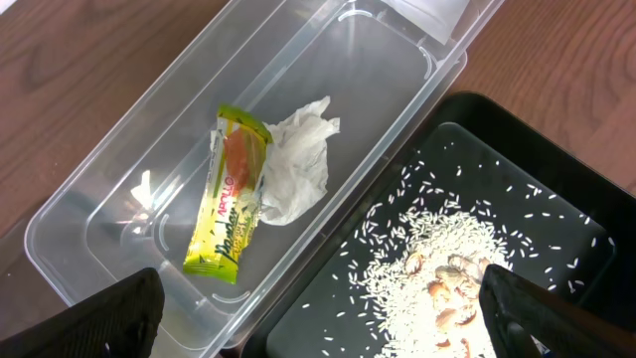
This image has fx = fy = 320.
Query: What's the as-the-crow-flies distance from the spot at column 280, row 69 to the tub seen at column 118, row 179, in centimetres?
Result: 16.6 centimetres
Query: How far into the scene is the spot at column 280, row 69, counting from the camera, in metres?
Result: 0.300 metres
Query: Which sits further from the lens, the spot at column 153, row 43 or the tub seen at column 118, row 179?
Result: the spot at column 153, row 43
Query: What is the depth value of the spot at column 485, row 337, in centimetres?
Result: 24.3 centimetres
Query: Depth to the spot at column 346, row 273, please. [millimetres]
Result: 262 millimetres
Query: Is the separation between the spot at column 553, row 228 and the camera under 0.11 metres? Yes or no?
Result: no
